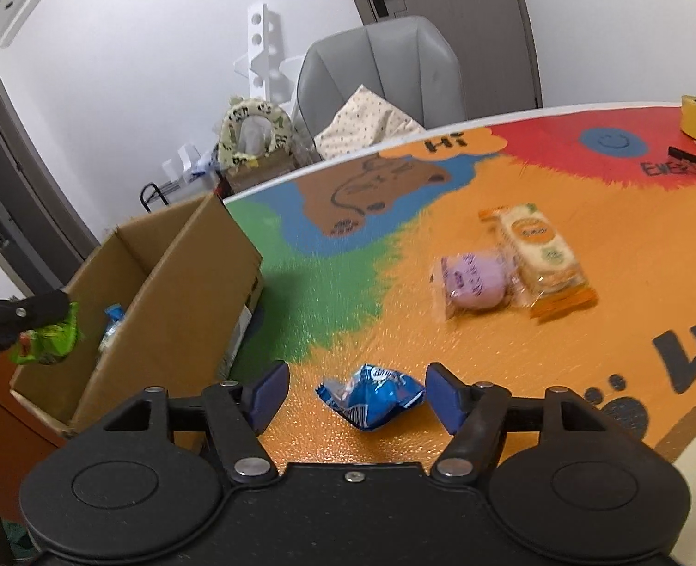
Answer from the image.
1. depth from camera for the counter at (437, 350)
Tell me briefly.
Close to 0.2m.
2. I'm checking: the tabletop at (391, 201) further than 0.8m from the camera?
No
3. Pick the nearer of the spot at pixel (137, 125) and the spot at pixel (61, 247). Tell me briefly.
That's the spot at pixel (137, 125).
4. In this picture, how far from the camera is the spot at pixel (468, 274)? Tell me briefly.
The camera is 0.2m from the spot at pixel (468, 274).
